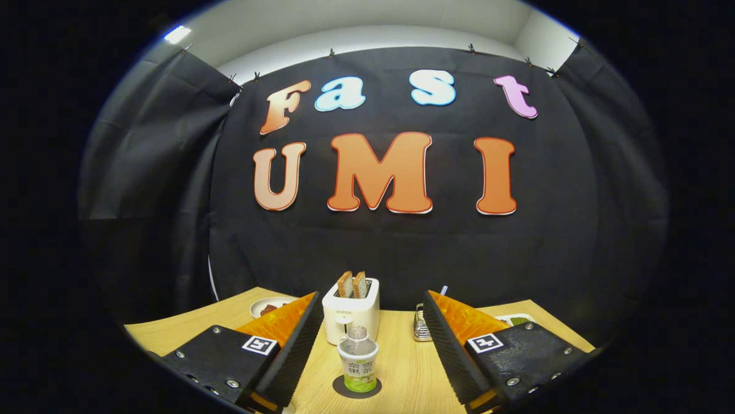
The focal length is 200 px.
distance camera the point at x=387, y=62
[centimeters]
around 75.3 cm

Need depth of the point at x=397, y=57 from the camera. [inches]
around 29.3 in

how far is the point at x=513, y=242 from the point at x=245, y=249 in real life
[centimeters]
around 110.5 cm

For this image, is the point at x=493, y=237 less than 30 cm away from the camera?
no

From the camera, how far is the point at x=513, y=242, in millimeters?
around 543 mm

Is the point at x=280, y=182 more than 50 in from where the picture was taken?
no

